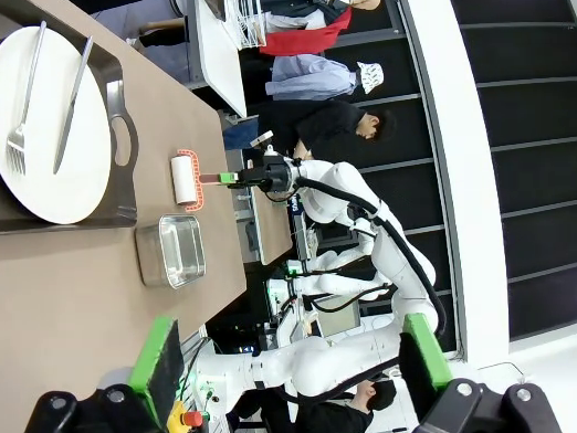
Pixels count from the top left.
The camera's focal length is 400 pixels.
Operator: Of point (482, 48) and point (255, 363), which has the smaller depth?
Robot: point (255, 363)
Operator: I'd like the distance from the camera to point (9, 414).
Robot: 1.0 feet
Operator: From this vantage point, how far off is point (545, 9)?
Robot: 14.2 feet
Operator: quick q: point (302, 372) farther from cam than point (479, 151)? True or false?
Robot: false
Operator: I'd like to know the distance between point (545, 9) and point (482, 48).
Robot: 4.5 feet
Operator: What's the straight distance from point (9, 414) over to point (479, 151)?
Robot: 16.0 feet
